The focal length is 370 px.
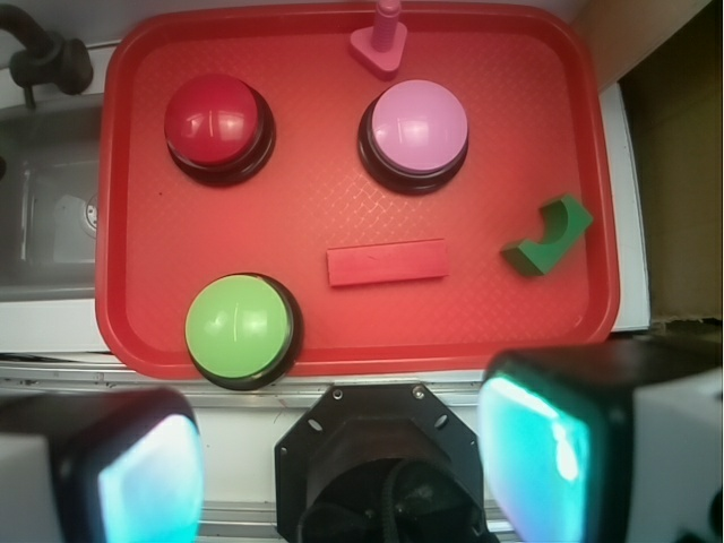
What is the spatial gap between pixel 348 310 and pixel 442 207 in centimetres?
11.1

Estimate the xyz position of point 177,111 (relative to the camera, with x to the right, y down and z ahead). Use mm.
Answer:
(-123, -122, 269)

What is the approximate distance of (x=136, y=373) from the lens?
0.291 metres

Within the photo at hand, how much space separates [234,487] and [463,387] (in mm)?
195

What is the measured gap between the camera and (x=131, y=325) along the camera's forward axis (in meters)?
0.291

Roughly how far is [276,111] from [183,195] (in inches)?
4.02

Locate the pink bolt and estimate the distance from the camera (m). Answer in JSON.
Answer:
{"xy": [382, 43], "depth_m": 0.290}

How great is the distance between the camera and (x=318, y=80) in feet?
1.006

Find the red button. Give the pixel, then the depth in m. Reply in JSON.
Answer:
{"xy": [217, 125], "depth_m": 0.269}

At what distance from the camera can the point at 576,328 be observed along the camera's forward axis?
11.46 inches

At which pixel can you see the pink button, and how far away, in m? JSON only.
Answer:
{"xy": [416, 130], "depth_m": 0.268}

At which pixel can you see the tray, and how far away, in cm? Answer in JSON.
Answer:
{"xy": [125, 204], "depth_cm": 29.6}

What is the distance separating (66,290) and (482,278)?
0.342 meters

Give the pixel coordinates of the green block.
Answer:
[548, 235]

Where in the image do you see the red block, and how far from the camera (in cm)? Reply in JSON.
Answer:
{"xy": [386, 263], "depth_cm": 28.5}

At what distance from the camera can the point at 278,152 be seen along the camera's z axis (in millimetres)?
301

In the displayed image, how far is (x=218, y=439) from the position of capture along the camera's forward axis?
287mm

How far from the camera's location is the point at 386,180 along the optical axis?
28.8cm

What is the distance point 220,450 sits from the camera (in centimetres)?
28.6

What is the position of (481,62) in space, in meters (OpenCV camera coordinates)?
(0.118, -0.184, 0.310)
